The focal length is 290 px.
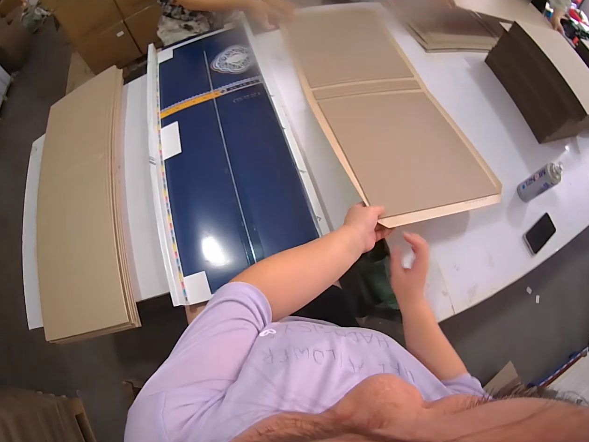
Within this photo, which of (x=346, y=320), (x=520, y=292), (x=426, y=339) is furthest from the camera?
(x=520, y=292)

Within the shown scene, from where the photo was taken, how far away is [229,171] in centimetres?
73.3

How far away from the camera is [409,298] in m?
0.480

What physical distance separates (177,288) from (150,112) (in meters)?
0.540

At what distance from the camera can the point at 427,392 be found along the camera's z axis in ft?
0.843

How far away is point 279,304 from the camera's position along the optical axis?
1.273 feet

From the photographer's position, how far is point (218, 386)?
0.723 feet

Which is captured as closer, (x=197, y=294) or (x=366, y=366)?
(x=366, y=366)

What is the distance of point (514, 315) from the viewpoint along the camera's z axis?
120.8 centimetres

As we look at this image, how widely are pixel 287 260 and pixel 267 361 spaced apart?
158 mm

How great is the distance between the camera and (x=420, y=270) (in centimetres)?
47.9

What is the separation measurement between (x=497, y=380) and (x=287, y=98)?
1535 mm

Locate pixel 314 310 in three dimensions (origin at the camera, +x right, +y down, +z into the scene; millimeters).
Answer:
(44, 205, 635)

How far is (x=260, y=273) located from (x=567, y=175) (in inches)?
44.54

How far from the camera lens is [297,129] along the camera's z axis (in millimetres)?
760

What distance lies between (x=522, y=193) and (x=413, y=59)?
575mm

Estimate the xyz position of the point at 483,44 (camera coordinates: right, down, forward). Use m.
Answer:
(0.851, -0.804, 0.905)

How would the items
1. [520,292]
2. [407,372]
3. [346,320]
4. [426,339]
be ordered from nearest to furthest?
[407,372] < [426,339] < [346,320] < [520,292]

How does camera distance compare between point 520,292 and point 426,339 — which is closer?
point 426,339

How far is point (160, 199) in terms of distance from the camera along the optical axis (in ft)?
2.282

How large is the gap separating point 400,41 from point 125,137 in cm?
102.5

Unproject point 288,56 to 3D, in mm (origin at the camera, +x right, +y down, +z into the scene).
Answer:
(-22, -557, 859)
